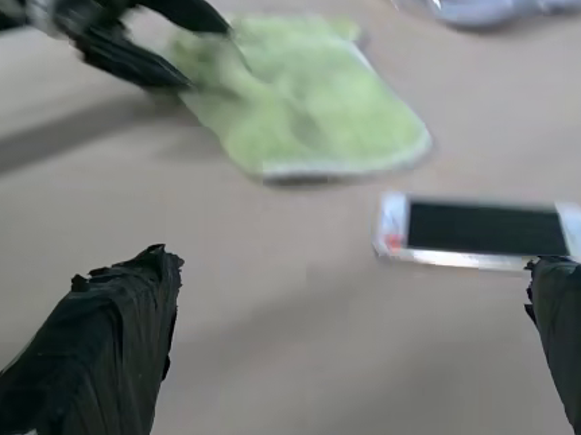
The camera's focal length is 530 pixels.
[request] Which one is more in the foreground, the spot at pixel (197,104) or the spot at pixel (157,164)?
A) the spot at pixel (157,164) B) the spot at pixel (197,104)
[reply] A
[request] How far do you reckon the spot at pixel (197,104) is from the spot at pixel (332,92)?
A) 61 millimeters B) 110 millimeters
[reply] B
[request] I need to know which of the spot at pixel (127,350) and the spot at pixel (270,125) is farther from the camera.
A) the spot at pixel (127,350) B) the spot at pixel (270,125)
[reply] B
